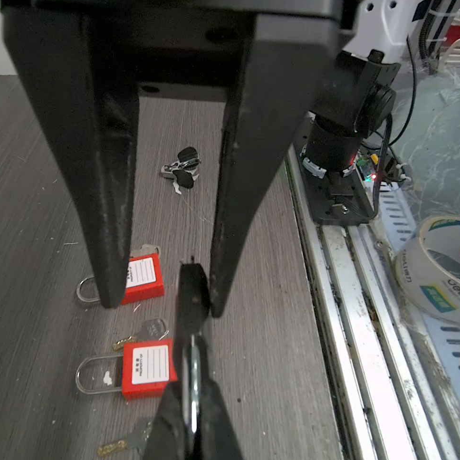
<question>Relative to the tape roll, tell me if the silver key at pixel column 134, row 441 is right or left in the image. Return JSON.</question>
<answer>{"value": "left"}</answer>
<question>Is it true that advancing the gripper 0.4m would make its fingertips undershoot the tape roll? Return JSON.</question>
<answer>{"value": false}</answer>
<question>Considering only the vertical axis of the image, is the tape roll down or up from the silver key? Return JSON.</question>
<answer>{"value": "up"}</answer>
